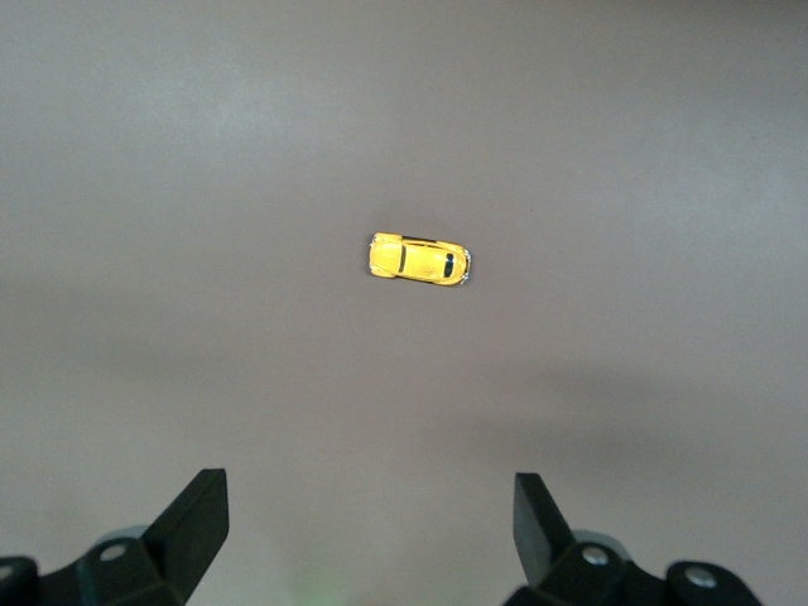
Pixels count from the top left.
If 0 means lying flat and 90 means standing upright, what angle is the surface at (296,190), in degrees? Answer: 0 degrees
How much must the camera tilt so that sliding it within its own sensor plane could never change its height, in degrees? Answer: 10 degrees
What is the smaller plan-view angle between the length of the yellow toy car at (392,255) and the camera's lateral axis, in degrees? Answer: 7 degrees
